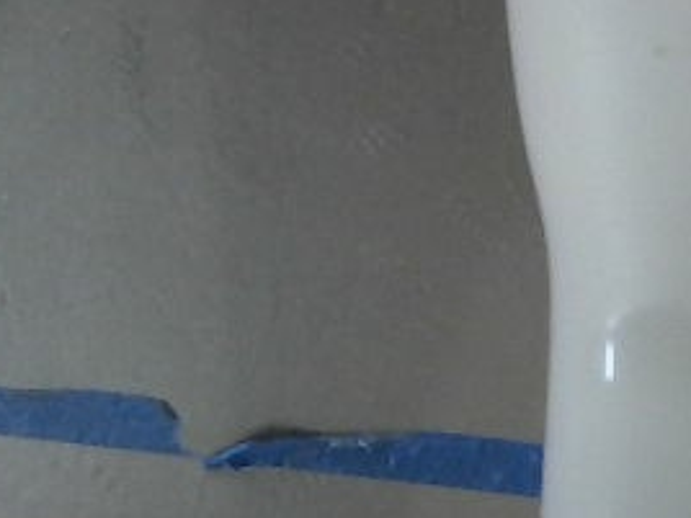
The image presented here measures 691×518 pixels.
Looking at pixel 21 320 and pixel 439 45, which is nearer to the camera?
pixel 439 45

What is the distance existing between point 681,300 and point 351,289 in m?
0.072

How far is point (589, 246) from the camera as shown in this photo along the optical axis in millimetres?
131

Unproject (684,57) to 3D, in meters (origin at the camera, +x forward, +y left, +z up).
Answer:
(0.125, -0.036, 0.021)

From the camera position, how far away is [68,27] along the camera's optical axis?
0.189 meters

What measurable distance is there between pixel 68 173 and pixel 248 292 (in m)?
0.033

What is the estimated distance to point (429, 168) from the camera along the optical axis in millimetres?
186

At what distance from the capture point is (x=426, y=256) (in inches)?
7.46

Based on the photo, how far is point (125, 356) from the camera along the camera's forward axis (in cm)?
20.1

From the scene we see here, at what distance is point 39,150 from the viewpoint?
0.638 feet

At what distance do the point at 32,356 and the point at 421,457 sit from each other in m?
0.065

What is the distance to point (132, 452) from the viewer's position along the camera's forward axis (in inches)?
8.06

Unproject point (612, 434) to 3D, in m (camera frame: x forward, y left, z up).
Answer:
(0.131, -0.030, -0.020)

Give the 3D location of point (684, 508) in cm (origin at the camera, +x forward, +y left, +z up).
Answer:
(13.1, -3.8, -2.8)

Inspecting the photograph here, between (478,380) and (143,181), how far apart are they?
0.061m

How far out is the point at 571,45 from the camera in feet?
0.419

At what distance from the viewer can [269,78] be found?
187mm

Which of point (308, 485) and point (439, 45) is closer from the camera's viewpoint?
point (439, 45)
